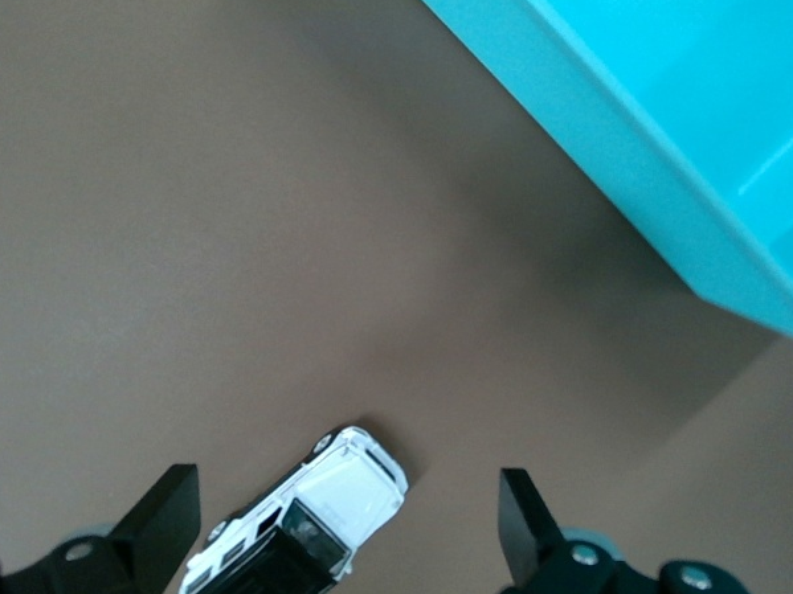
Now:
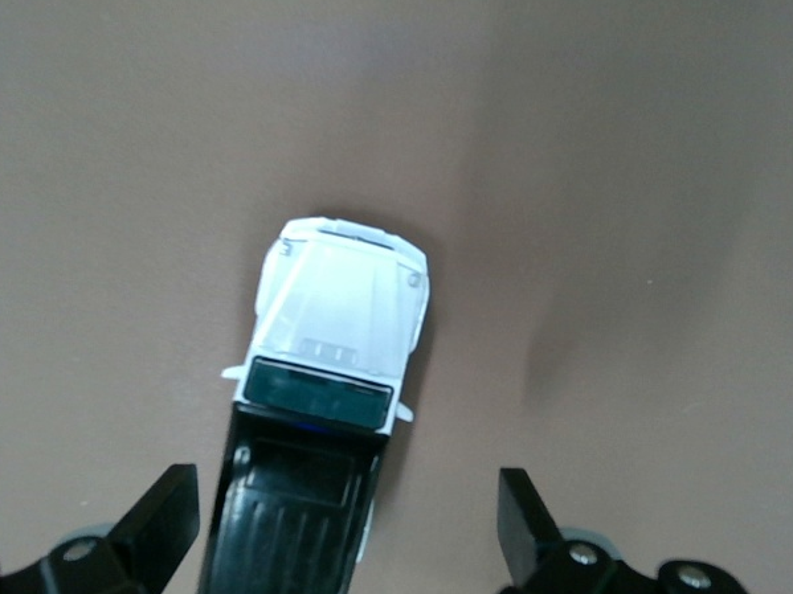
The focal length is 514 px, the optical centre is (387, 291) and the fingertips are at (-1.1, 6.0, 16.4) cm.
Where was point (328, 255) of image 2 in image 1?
[362, 469]
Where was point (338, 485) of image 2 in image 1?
[298, 593]
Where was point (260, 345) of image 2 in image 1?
[300, 493]
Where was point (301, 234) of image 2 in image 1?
[356, 449]
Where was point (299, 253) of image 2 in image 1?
[349, 459]
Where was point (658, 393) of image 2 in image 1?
out of view
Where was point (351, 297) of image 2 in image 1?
[360, 495]
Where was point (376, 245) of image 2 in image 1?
[388, 474]
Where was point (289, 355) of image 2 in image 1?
[312, 506]
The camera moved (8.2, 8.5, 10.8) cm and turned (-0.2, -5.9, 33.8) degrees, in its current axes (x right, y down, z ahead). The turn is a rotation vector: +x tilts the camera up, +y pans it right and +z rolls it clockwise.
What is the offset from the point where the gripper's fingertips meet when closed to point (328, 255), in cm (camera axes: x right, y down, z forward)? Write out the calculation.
In image 1: (362, 469)
Lens distortion: small
With the camera's turn undone = (362, 469) rotated by (0.2, 5.9, -33.8) degrees = (516, 437)
Shift in x = 516 − 328 = 188 px
Pixels from centre = 516 − 387 = 129 px
Depth = (focal length × move right − pixels from centre × move ahead) / shift = (514 × 8.2 − 129 × 10.8) / 188 = (4214.8 − 1393.2) / 188 = 2821.6 / 188 = 15.0 cm
Right of the camera = (x − centre x) × depth / focal length = (328 − 387) × 15.0 / 514 = -1.7 cm
Down from the camera = (y − centre y) × depth / focal length = (255 − 291) × 15.0 / 514 = -1.1 cm
Offset = (right, down, depth) − fingertips = (-1.7, -1.1, 15.0) − (-1.1, 6.0, 16.4) = (-0.6, -7.1, -1.4) cm
Between the fingers? no
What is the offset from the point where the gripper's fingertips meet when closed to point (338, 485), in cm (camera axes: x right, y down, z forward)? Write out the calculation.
In image 1: (298, 593)
Lens distortion: small
With the camera's turn undone = (298, 593) rotated by (0.2, 5.9, -33.8) degrees = (531, 576)
Shift in x = 531 − 338 = 193 px
Pixels from centre = 531 − 387 = 144 px
Depth = (focal length × move right − pixels from centre × move ahead) / shift = (514 × 8.2 − 144 × 10.8) / 193 = (4214.8 − 1555.2) / 193 = 2659.6 / 193 = 13.8 cm
Right of the camera = (x − centre x) × depth / focal length = (338 − 387) × 13.8 / 514 = -1.3 cm
Down from the camera = (y − centre y) × depth / focal length = (485 − 291) × 13.8 / 514 = 5.2 cm
Offset = (right, down, depth) − fingertips = (-1.3, 5.2, 13.8) − (-1.1, 6.0, 16.4) = (-0.2, -0.8, -2.6) cm
Between the fingers? maybe
